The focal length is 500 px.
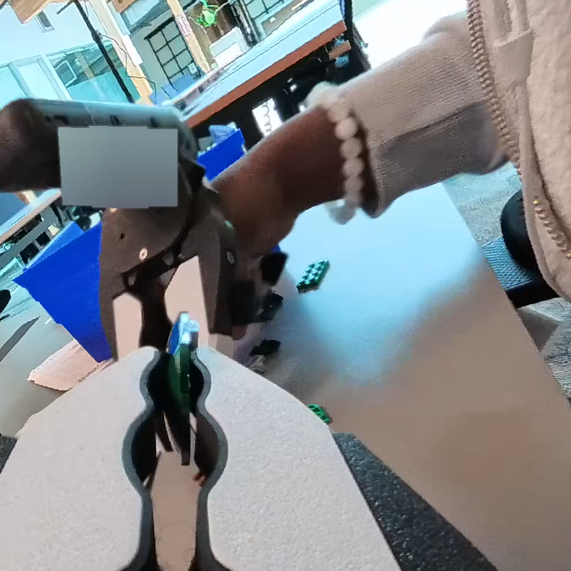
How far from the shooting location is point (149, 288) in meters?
0.284

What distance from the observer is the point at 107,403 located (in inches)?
3.75

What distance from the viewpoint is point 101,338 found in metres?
0.417

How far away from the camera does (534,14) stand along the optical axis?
0.167m

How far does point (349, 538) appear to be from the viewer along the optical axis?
72mm

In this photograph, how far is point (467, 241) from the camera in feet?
1.133
